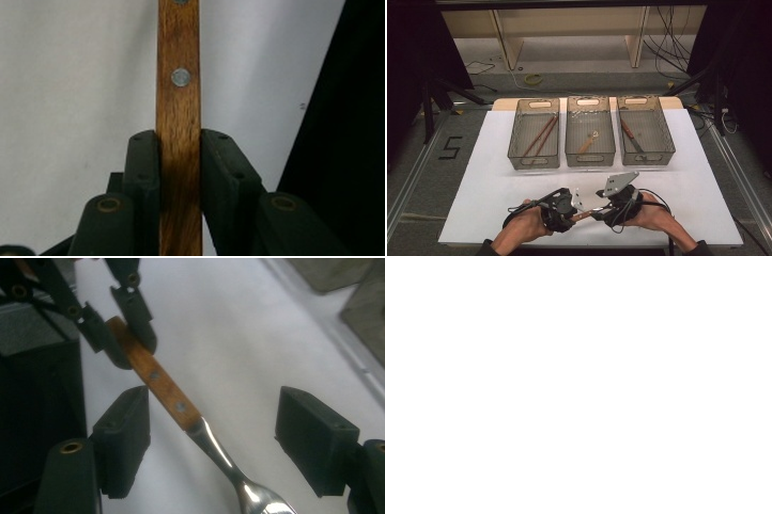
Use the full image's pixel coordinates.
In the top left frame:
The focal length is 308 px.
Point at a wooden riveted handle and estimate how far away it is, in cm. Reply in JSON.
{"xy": [178, 106], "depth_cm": 8.5}
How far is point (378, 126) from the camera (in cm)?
15.9
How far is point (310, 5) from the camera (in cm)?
14.5
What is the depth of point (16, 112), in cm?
15.1
